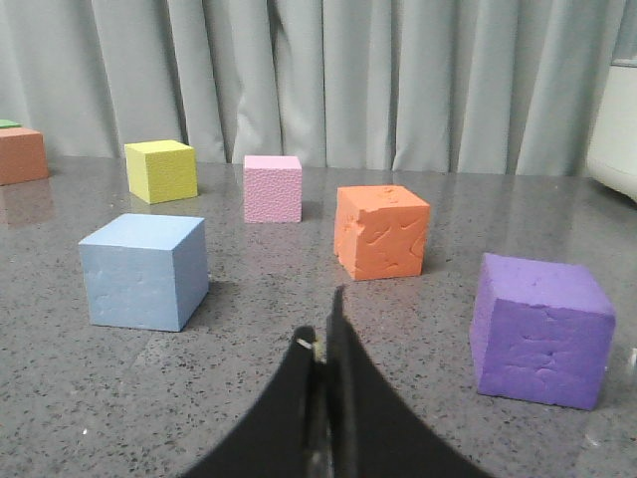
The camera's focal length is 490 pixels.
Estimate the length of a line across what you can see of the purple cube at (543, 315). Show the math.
True size ≈ 7.9 cm
Endpoints: (531, 400), (552, 263)
Size in pixels = √((552 − 531)² + (400 − 263)²) = 139 px
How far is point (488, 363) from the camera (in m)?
0.263
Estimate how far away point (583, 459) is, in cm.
22.9
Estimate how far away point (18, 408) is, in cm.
24.9
